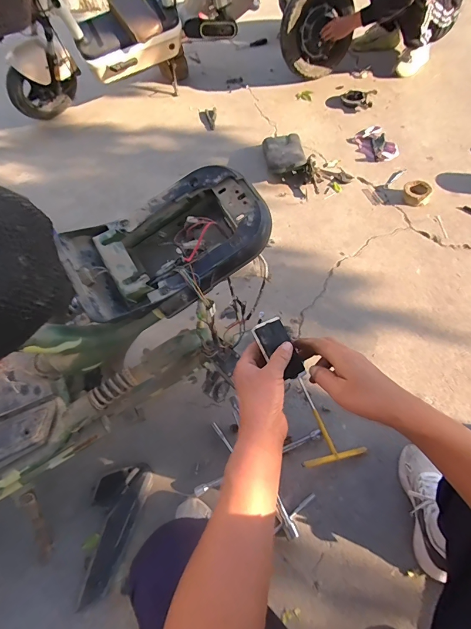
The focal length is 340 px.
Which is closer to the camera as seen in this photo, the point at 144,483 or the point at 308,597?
the point at 308,597

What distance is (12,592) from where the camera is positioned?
0.74 metres

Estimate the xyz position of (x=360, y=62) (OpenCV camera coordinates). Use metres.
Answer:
(0.630, -1.268, 1.729)

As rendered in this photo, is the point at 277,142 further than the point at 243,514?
Yes

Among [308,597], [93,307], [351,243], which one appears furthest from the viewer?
[351,243]

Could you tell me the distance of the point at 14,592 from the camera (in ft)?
2.43

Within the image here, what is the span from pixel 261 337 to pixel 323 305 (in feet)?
2.33

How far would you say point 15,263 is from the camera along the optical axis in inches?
13.73

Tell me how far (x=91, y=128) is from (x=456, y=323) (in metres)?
1.88

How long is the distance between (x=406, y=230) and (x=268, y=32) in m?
1.69

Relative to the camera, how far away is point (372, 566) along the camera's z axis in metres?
0.72

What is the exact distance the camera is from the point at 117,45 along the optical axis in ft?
5.33

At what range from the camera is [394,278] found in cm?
111.7

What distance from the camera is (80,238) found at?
1.819 ft

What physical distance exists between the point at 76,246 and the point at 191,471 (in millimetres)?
612

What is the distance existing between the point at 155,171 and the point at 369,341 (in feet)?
3.82

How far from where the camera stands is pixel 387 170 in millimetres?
1370

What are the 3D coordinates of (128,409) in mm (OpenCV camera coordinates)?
(-253, 224, 811)

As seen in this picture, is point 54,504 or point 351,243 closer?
point 54,504

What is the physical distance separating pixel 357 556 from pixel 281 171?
4.142 feet

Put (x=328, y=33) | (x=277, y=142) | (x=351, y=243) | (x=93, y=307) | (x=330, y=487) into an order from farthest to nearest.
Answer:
(x=328, y=33) > (x=277, y=142) > (x=351, y=243) > (x=330, y=487) > (x=93, y=307)

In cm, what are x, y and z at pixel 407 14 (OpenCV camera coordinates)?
(71.7, -124.4, 143.1)

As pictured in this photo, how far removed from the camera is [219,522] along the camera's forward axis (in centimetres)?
32.7
